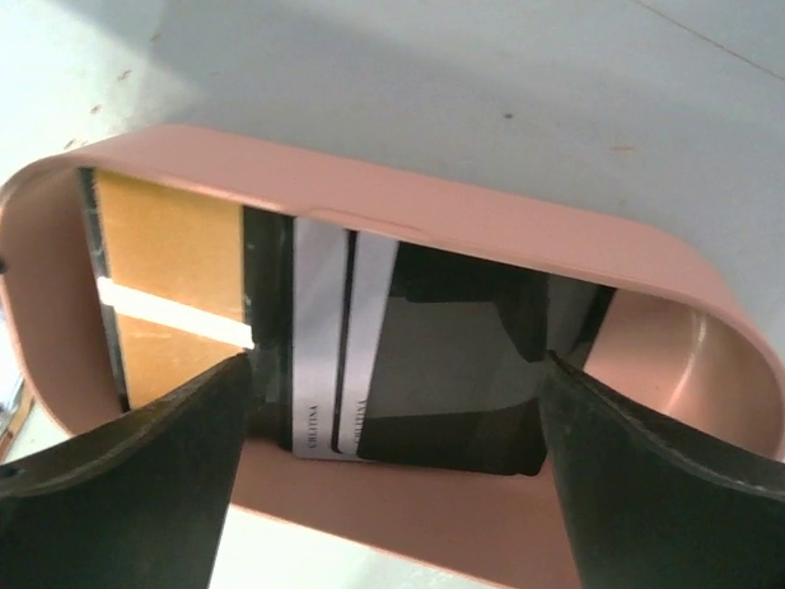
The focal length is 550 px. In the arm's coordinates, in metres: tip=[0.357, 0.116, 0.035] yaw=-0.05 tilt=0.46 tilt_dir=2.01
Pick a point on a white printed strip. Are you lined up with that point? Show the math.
White printed strip: pixel (321, 238)
Spot straight below the gripper: (396, 359)
Gap right in the picture ≈ -0.018 m
Gap up in the picture ≈ 0.037 m
Picture right, in the arm's axes = (cos(yaw), sin(yaw)) = (cos(-0.05), sin(-0.05)) = (0.999, -0.050)
Picture up, in the arm's axes = (-sin(yaw), cos(yaw)) = (0.050, 0.999)
Move = gap right × picture right + gap up × picture up = -0.018 × (0.999, -0.050) + 0.037 × (0.050, 0.999) = (-0.016, 0.038) m
Goal = tip + move = (0.357, 0.116) + (-0.016, 0.038) = (0.341, 0.154) m
Length of the move = √((-0.016)² + 0.038²) = 0.041 m
Lined up (within 0.02 m)? 0.041 ≥ 0.02, so no
